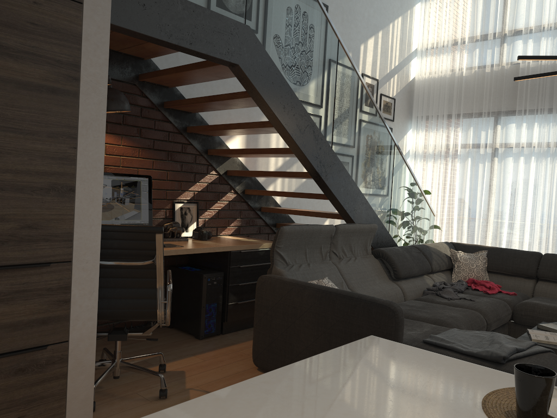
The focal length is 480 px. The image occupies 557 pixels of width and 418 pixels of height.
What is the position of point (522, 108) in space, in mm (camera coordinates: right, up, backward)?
(3175, 1306, -6278)

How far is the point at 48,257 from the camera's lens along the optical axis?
2.10 m

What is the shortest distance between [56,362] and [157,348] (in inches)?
57.8

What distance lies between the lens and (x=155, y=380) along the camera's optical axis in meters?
3.01

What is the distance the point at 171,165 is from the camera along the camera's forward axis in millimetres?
4183

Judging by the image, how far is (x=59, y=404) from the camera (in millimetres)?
2184

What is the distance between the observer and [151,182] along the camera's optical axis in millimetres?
3866

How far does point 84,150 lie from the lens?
2187 millimetres

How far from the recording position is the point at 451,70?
6969mm

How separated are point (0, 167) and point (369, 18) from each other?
5502mm

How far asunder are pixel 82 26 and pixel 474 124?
5.76 metres

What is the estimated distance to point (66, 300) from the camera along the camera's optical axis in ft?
7.13

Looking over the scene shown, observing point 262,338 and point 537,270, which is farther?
point 537,270

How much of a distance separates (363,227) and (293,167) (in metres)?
1.60

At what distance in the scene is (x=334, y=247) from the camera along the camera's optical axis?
150 inches

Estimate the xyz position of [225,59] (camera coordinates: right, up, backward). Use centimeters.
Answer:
(-33, 92, -298)

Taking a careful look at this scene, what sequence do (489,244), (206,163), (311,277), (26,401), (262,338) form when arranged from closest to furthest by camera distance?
(26,401), (262,338), (311,277), (206,163), (489,244)

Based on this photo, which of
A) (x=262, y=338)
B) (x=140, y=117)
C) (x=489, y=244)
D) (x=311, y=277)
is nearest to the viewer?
(x=262, y=338)

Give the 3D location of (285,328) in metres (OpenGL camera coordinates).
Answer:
(0.05, -0.76, -3.06)

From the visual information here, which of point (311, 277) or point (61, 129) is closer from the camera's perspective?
point (61, 129)

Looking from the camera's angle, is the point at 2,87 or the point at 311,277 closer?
the point at 2,87

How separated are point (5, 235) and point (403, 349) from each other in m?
1.64

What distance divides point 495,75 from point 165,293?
518cm
